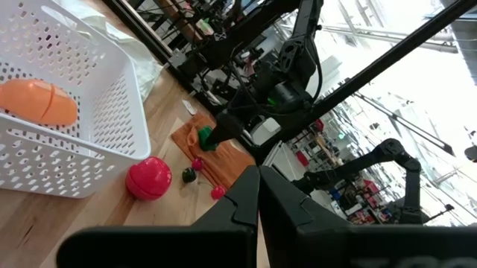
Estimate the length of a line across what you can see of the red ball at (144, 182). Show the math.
Physical size ≈ 5.2 cm
Endpoints: (133, 194), (164, 163)
Size in pixels = √((164 − 133)² + (194 − 163)²) = 44 px
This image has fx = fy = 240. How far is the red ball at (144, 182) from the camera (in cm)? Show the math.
Distance = focal length × physical size / size in pixels = 240 × 5.2 / 44 = 28.4 cm
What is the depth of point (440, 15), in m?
0.64
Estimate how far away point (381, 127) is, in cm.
399.8
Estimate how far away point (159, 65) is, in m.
0.64
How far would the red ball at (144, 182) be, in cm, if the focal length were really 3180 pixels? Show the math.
Distance = focal length × physical size / size in pixels = 3180 × 5.2 / 44 = 375.8 cm
